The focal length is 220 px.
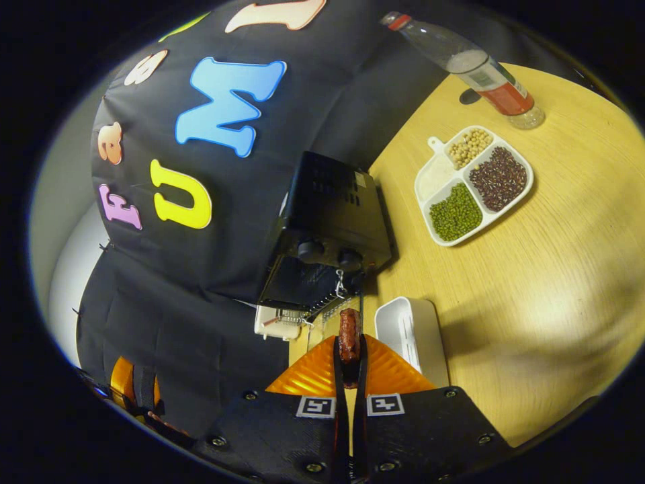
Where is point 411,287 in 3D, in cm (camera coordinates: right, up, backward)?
(12.0, -7.0, -27.0)

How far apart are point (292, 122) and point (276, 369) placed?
1.45 metres

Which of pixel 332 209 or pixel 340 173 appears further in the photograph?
pixel 340 173

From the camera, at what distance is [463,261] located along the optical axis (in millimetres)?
198

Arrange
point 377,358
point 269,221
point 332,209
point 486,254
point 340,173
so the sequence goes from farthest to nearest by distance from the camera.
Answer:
point 269,221, point 340,173, point 332,209, point 486,254, point 377,358

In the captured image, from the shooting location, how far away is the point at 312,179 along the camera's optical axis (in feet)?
1.13

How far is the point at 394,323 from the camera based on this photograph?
25.0cm

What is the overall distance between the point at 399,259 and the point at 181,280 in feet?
3.60

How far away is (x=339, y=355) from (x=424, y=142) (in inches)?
15.17

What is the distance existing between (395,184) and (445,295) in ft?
0.84

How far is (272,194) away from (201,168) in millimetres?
268

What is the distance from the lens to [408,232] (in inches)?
12.22

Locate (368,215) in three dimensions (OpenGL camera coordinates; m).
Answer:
(0.073, 0.049, -0.340)

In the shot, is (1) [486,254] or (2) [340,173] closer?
(1) [486,254]

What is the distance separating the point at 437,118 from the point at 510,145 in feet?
0.66

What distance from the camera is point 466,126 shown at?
21.7cm

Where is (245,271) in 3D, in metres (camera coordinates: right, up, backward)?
(-0.351, -0.147, -0.930)

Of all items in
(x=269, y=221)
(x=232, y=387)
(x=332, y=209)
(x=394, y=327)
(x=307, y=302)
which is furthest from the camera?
(x=232, y=387)

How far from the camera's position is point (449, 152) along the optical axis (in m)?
0.23

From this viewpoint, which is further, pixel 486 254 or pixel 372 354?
pixel 486 254

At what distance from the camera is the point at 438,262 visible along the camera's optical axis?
0.774 ft

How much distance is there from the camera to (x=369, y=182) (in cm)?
41.8

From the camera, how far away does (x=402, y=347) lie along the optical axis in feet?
0.75
